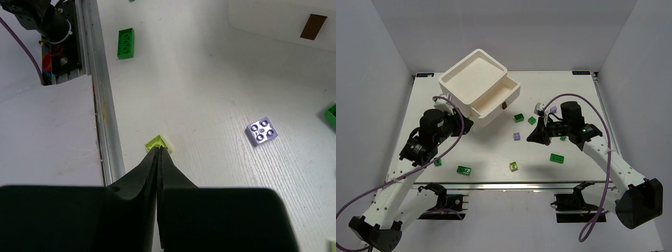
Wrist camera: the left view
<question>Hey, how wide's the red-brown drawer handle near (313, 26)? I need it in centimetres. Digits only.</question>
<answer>2.1</answer>
